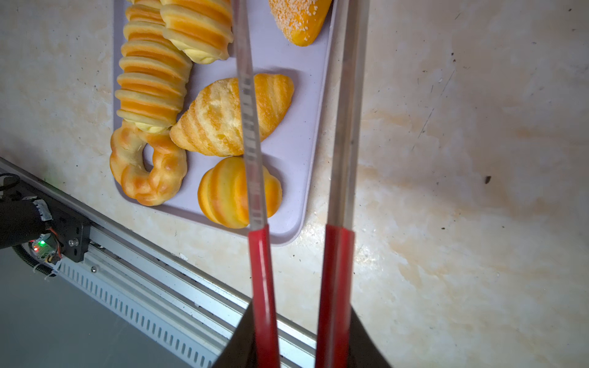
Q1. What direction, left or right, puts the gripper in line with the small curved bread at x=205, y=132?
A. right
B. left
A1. B.

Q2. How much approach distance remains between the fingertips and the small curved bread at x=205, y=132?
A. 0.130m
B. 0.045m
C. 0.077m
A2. A.

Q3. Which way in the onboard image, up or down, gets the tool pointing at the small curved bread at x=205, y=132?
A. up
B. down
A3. A.

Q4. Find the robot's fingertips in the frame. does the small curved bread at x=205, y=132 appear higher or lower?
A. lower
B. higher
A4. B.

